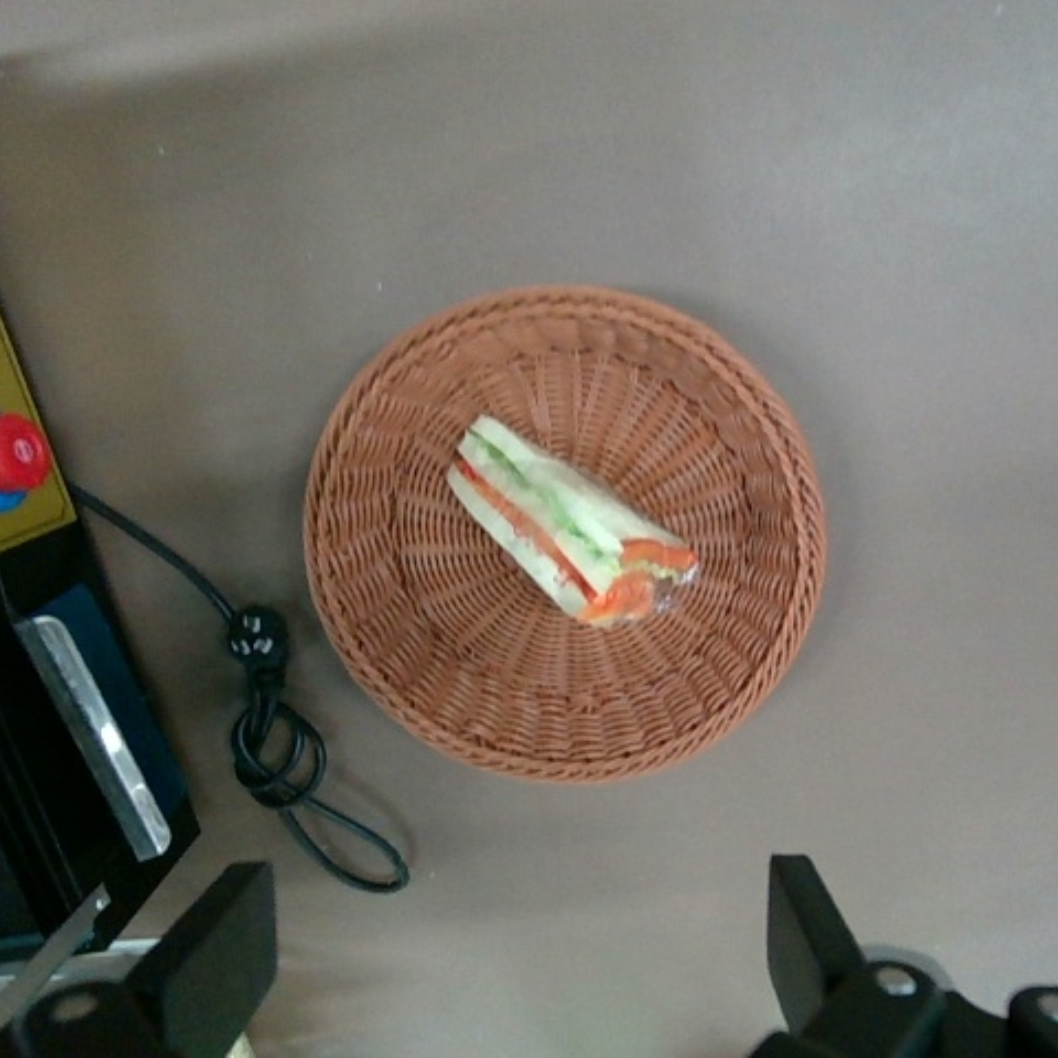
Out of the sandwich and the basket, closest to the camera is the sandwich.
Side to side, the width of the basket is about 29.5 centimeters.
